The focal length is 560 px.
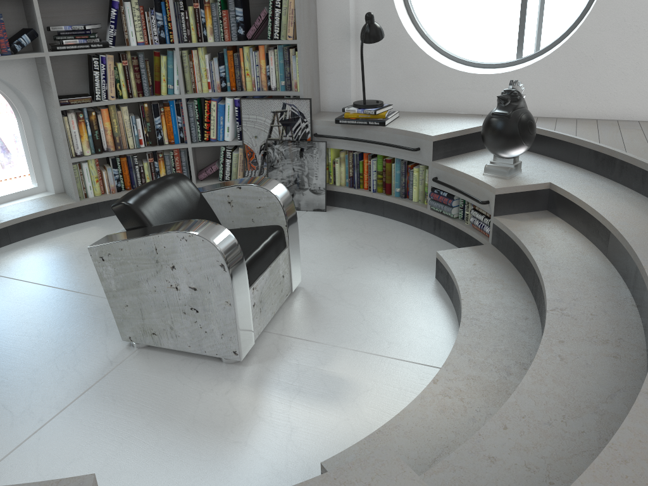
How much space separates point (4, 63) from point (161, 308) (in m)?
2.66

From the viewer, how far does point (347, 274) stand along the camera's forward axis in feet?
11.2

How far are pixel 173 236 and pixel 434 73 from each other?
2.70m

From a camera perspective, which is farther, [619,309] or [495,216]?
[495,216]

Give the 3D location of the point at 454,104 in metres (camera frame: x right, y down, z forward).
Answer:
(1.01, -0.94, 4.34)

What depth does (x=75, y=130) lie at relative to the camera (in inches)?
165

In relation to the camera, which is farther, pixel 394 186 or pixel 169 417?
pixel 394 186

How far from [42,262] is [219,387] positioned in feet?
6.44

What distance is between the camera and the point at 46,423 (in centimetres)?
228

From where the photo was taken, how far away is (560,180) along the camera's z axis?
3293mm

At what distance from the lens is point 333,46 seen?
14.5 feet

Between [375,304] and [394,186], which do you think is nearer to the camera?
[375,304]

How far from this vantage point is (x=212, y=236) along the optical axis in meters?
2.40

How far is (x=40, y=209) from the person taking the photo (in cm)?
419

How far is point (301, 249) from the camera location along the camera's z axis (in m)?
3.78

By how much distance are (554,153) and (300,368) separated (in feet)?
7.50

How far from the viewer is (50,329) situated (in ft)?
9.67

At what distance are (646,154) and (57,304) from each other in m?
3.40

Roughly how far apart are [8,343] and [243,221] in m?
1.33

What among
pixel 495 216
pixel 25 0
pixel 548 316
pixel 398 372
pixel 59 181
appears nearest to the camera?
pixel 548 316

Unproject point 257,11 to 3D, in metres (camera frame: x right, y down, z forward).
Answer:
(-0.52, -1.70, 4.44)

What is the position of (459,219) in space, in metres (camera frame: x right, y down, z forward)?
(0.89, -0.04, 3.70)

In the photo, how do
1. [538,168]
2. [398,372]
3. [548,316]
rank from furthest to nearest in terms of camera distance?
[538,168]
[398,372]
[548,316]
